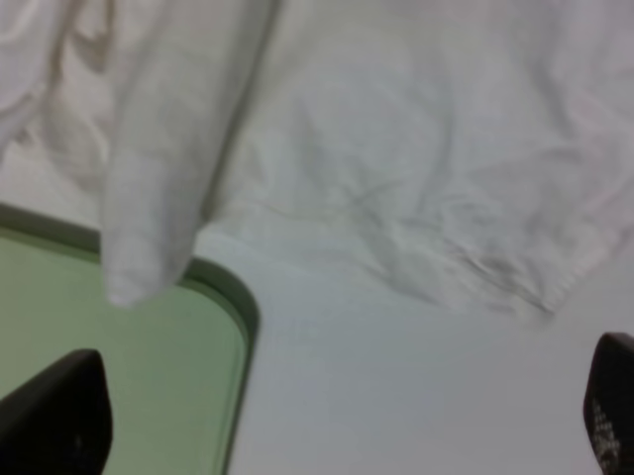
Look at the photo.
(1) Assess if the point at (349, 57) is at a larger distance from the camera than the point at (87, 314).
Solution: no
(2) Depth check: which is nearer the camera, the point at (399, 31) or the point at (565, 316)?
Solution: the point at (399, 31)
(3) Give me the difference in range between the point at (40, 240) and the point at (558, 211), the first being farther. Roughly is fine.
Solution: 46 millimeters
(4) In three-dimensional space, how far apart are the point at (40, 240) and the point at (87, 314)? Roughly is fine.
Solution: 49 millimeters
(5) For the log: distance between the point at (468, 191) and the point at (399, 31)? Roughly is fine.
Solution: 73 millimeters
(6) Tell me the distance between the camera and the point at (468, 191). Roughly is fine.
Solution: 254 millimeters
